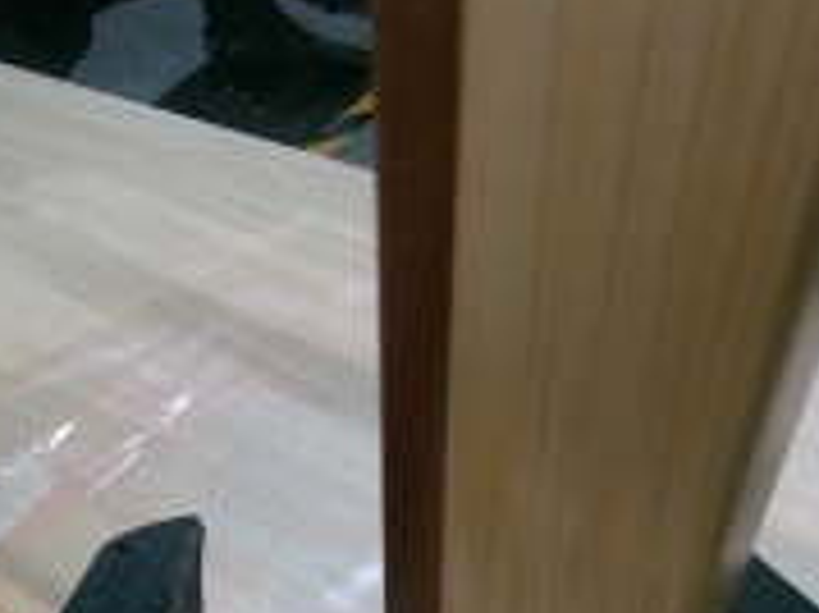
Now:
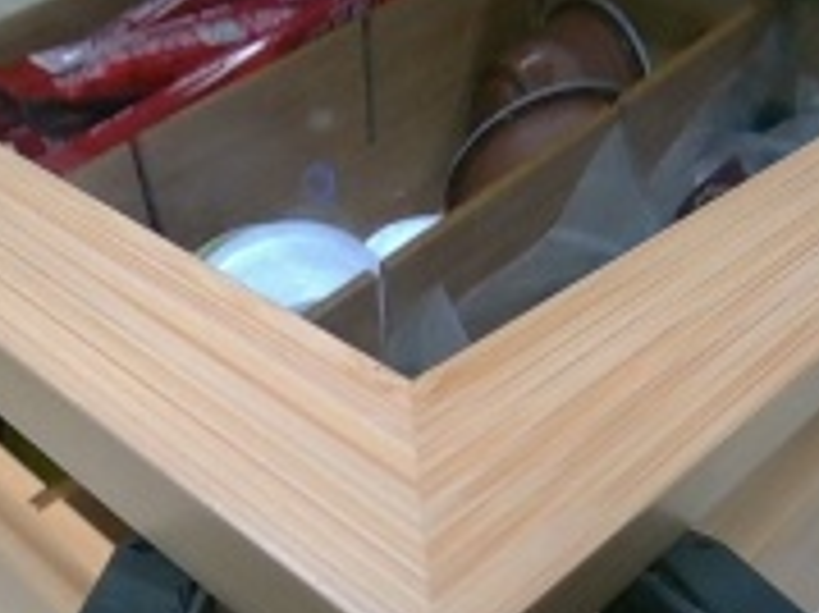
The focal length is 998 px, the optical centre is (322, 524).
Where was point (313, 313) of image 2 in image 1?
out of view
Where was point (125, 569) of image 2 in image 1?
on the gripper
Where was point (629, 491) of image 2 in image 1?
out of view
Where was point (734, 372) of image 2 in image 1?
out of view
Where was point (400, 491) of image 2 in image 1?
out of view
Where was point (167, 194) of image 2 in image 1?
out of view
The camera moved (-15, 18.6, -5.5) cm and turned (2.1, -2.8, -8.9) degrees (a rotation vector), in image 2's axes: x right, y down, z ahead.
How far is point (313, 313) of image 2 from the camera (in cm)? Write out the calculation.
Same point in image 1: out of view, so can't triangulate
Depth by eye: about 16.7 cm
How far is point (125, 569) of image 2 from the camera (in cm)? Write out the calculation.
Same point in image 1: it moves with the camera, so can't triangulate
Depth by eye: about 8.8 cm
